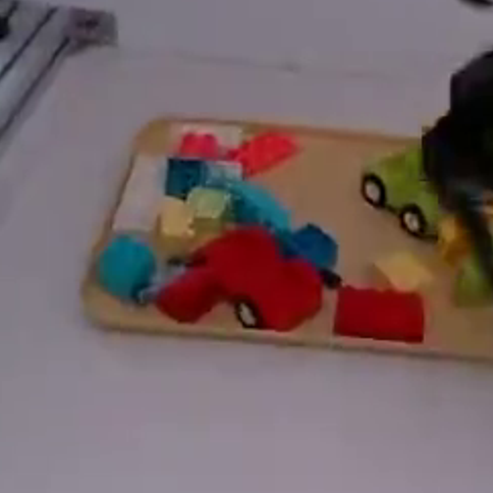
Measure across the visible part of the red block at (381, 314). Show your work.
True size ≈ 6.3 cm
Edge pixels: (337, 310), (424, 319)
Size in pixels = √((424 − 337)² + (319 − 310)²) = 87 px
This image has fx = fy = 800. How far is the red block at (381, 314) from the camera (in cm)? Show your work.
Distance = focal length × true size ÷ size in pixels = 800 × 6.3 ÷ 87 = 57.9 cm
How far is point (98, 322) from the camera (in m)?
0.562
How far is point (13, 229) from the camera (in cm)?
62.9
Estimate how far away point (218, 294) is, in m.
0.577
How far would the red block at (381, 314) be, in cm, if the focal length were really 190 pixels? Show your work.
Distance = focal length × true size ÷ size in pixels = 190 × 6.3 ÷ 87 = 13.8 cm
